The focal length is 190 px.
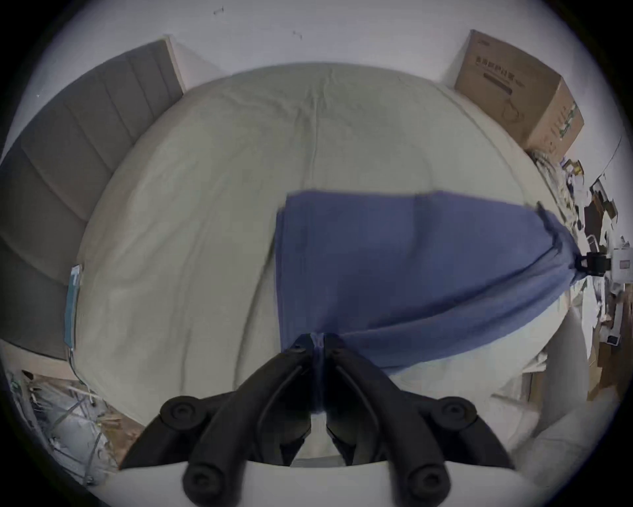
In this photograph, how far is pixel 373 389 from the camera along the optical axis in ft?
0.181

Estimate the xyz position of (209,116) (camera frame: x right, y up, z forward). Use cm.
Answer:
(-25.2, 32.4, 31.5)

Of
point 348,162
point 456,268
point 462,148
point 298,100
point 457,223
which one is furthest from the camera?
point 298,100

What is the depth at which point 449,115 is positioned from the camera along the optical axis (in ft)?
1.138

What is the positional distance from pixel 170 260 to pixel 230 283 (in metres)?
0.089

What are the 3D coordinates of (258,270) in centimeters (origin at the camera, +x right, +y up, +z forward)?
(-5.4, -1.5, 16.8)

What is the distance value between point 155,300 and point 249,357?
12.8 cm

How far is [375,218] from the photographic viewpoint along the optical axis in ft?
0.606

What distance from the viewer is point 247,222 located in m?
0.190

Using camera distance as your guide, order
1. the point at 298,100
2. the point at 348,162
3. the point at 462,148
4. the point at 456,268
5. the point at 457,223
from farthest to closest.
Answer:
1. the point at 298,100
2. the point at 462,148
3. the point at 348,162
4. the point at 457,223
5. the point at 456,268

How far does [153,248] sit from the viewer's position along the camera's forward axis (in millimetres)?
179

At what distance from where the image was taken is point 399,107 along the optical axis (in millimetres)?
325

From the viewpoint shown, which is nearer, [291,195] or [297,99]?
[291,195]

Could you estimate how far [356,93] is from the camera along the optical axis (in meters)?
0.347

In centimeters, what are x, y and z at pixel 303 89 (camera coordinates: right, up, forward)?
(-3.5, 42.2, 35.7)

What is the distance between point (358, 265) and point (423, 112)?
1.508 ft

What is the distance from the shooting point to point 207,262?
17.2 centimetres

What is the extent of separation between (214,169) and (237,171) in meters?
0.044

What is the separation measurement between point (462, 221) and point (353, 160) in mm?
160

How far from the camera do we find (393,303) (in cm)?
15.4

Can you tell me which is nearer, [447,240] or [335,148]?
[447,240]

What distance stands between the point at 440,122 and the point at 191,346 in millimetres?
608

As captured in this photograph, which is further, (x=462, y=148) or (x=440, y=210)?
(x=462, y=148)
